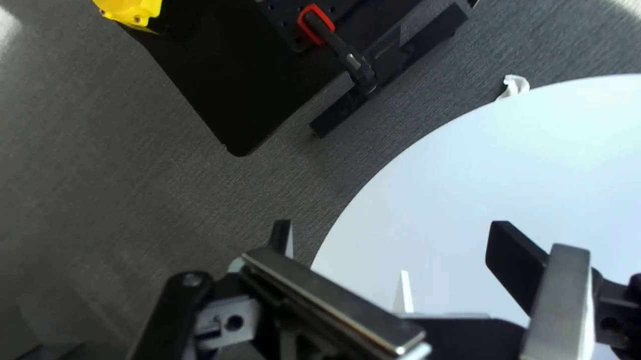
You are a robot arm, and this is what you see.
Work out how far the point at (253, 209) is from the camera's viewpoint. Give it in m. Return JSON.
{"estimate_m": 1.546}

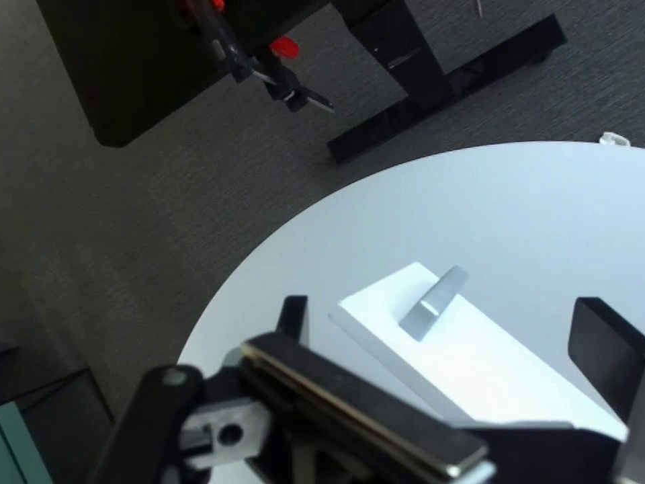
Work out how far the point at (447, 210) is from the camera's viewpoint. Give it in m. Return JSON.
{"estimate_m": 0.559}

